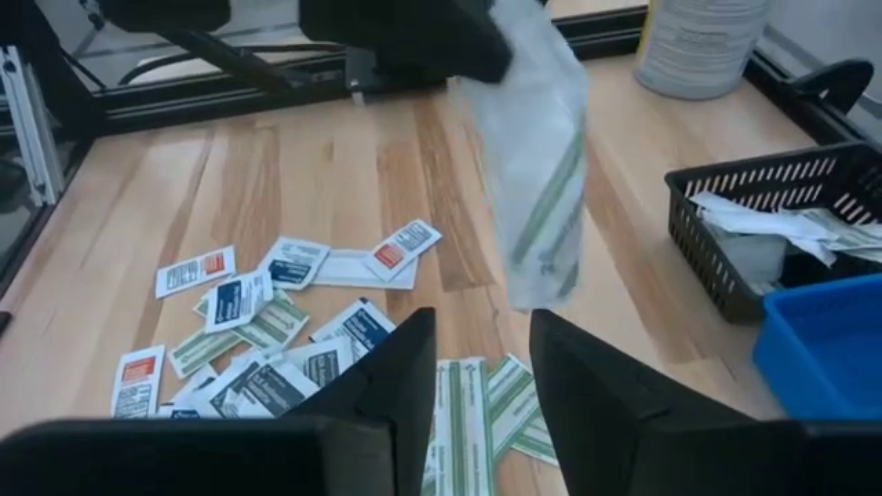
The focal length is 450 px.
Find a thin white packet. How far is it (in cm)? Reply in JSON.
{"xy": [528, 109], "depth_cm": 12.8}
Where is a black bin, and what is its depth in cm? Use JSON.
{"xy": [824, 177], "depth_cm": 33.6}
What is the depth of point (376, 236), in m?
0.379
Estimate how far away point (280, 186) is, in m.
0.429
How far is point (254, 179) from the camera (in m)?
0.438
